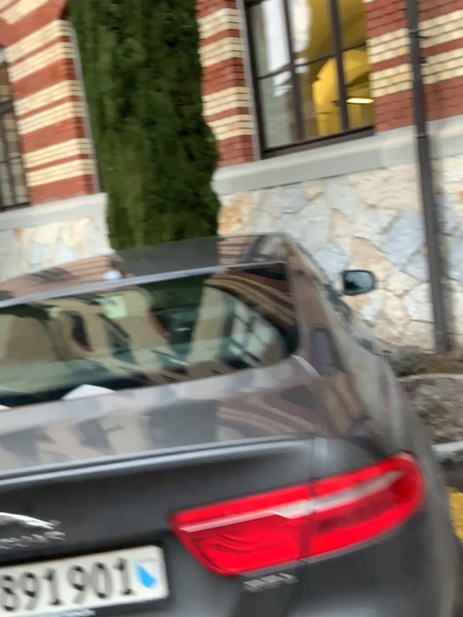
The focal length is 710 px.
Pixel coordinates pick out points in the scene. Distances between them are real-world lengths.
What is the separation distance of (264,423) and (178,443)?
20 cm

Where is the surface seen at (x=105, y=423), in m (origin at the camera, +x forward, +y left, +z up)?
(1.46, 0.26, -0.24)

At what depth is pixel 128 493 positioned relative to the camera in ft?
4.37

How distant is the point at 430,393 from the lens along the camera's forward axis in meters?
4.13

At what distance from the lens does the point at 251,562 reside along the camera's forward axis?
1345 mm

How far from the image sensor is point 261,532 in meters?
1.36

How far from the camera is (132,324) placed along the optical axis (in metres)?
2.09

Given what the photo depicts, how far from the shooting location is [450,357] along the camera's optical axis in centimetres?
461

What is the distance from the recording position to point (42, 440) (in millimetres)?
1404

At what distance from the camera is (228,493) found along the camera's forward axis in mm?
1327

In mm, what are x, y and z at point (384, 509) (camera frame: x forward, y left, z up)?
(1414, -308, -407)

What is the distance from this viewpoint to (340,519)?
137cm

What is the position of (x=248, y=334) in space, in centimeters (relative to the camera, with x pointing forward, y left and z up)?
(202, -5, -7)

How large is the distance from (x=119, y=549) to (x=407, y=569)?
0.62 m
